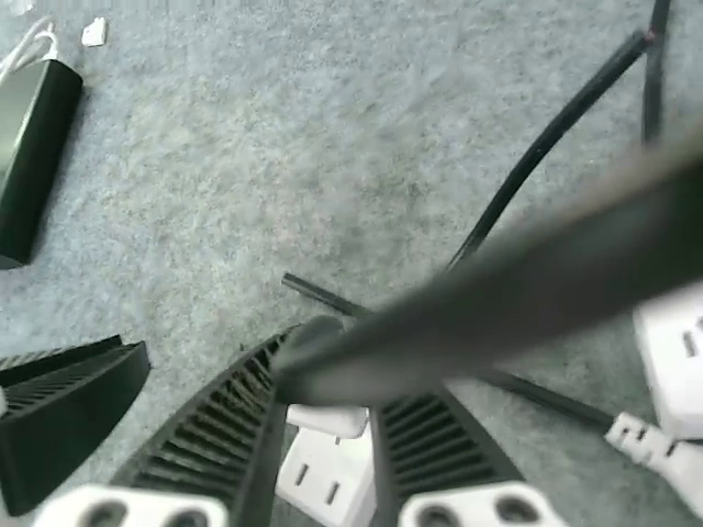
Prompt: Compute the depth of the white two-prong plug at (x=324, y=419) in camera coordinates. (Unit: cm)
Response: ~12.1 cm

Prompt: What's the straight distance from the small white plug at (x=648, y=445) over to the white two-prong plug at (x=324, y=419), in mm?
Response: ~88 mm

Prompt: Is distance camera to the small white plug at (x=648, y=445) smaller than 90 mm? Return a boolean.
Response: false

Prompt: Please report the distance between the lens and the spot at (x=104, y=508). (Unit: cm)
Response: ~7.2 cm

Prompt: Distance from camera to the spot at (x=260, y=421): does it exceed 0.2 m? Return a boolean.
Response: false

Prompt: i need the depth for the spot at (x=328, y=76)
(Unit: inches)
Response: ~9.9 in

